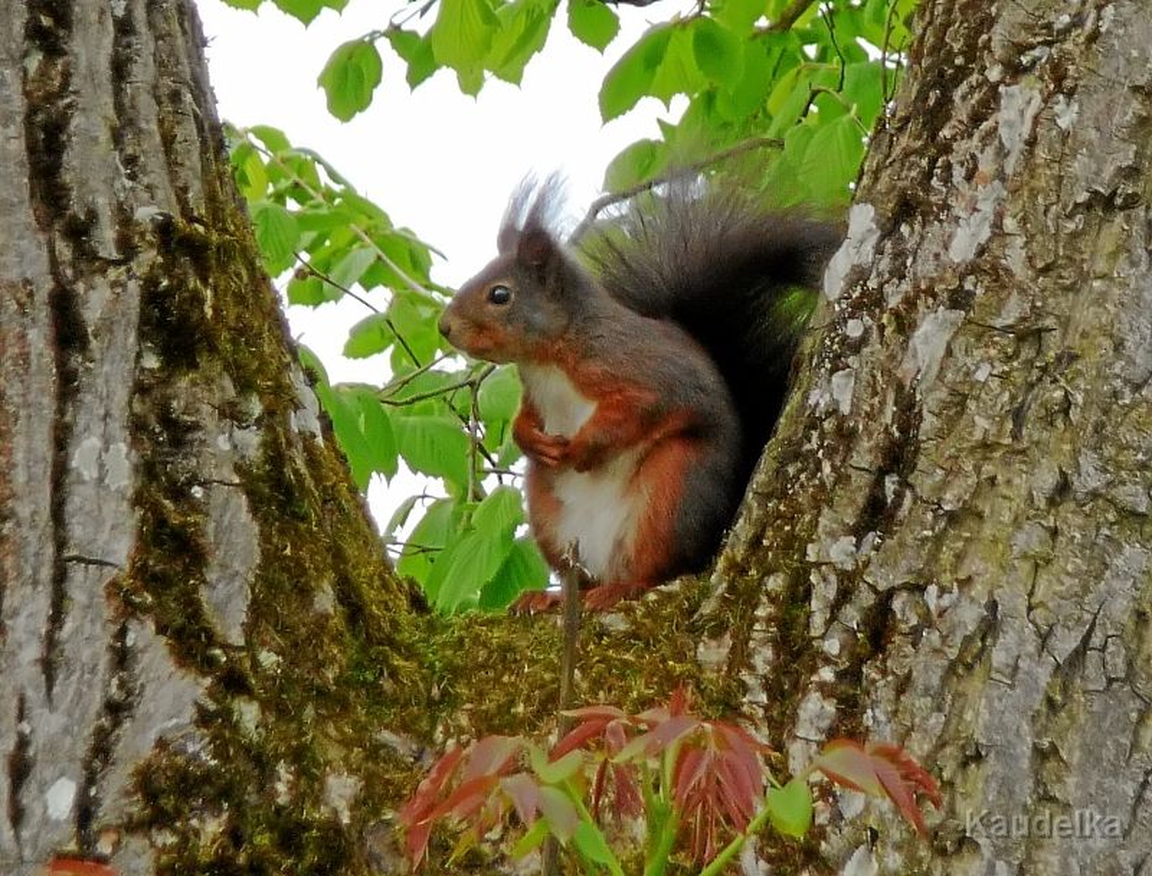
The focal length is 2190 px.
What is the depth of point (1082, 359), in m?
0.699
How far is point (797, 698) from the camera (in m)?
0.703
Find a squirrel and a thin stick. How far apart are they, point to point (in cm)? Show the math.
Squirrel: at (642, 368), depth ≈ 94.6 cm
Thin stick: at (668, 179), depth ≈ 98.0 cm
Difference in the image plane ≈ 8.6 cm
Depth difference = 98.0 - 94.6 = 3.4 cm
Distance = sqrt(difference in the image plane^2 + depth difference^2) = sqrt(8.6^2 + 3.4^2) = 9.2 cm
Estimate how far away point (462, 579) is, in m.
0.981
